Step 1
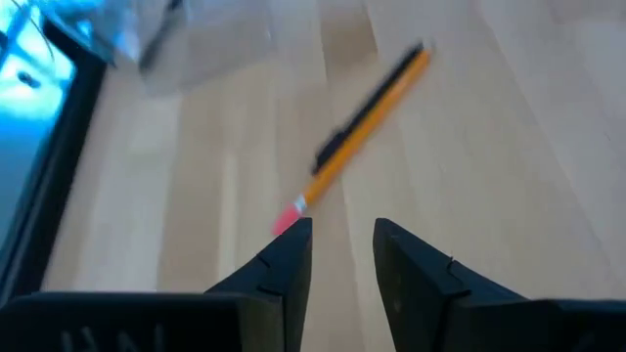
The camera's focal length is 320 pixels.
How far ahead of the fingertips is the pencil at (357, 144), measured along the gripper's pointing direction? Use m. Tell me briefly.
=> About 0.135m along the axis.
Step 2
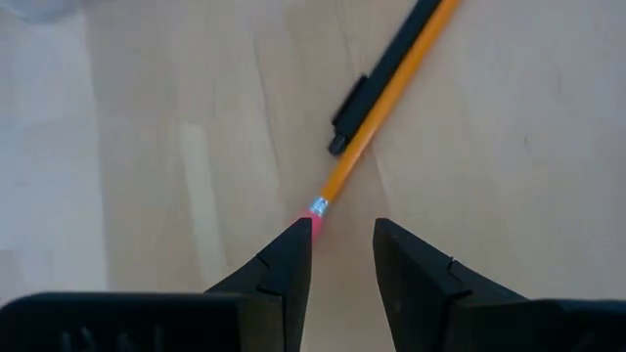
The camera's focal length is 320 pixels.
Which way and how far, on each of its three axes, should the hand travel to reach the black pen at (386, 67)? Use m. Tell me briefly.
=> Move the gripper 0.024m to the right, 0.054m up and 0.066m forward.
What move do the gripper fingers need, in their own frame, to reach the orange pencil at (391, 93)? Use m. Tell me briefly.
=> Roughly 0.026m to the right, 0.042m up and 0.060m forward.
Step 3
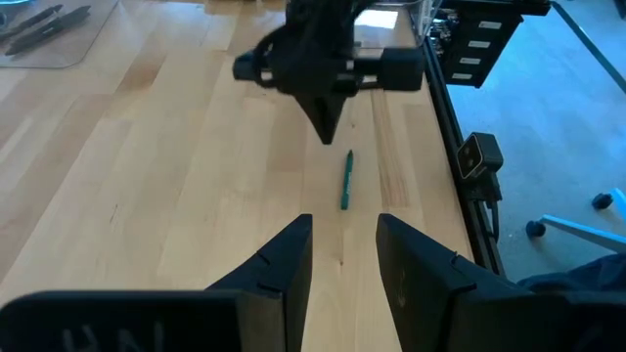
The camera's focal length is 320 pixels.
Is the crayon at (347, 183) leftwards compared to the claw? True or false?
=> False.
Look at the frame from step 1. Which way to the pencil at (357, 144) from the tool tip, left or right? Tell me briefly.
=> Going by the photo, right.
